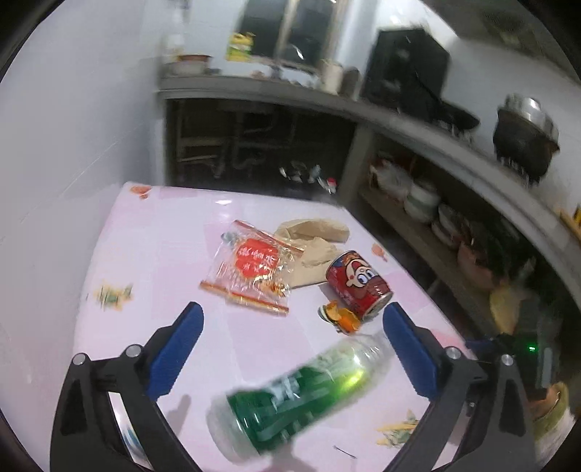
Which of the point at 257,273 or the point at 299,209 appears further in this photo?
the point at 299,209

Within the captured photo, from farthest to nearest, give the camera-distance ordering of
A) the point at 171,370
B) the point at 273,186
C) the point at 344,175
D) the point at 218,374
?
the point at 273,186
the point at 344,175
the point at 218,374
the point at 171,370

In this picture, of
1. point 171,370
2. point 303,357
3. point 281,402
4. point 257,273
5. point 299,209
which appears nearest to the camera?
point 171,370

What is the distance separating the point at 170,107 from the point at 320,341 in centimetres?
124.2

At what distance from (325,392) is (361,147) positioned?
3.587 feet

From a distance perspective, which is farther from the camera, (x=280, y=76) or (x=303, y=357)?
(x=280, y=76)

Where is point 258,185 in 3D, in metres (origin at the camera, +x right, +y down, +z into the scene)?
(-0.230, -0.421, 1.550)

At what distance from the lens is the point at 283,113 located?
119.9 centimetres

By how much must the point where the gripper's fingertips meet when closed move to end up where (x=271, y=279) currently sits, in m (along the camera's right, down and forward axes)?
(-0.026, 0.014, 0.176)

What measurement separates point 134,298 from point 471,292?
0.92 metres

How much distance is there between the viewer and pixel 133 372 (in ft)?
0.17

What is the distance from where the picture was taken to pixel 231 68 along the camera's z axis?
109.6 cm

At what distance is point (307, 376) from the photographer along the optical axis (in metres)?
0.18

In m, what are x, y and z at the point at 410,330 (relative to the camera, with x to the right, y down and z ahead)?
(0.048, 0.035, 0.075)

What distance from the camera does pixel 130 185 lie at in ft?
1.50

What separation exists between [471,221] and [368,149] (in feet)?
1.95

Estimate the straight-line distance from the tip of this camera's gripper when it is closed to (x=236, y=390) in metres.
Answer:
0.15

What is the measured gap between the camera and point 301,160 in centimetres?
149.0

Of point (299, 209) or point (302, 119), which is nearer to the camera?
point (299, 209)

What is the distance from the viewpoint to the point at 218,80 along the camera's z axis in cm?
74.1

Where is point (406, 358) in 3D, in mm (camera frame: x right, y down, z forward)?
(47, 46, 72)

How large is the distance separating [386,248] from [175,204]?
45.75 inches

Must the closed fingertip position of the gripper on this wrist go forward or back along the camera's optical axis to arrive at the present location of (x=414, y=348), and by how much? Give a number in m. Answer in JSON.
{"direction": "back", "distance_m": 0.062}

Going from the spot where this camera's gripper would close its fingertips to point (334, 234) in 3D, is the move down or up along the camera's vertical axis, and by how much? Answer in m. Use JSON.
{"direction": "up", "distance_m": 0.055}

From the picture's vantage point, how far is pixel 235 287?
29.0 centimetres

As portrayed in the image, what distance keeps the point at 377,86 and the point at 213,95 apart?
1026mm

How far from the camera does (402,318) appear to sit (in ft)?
0.28
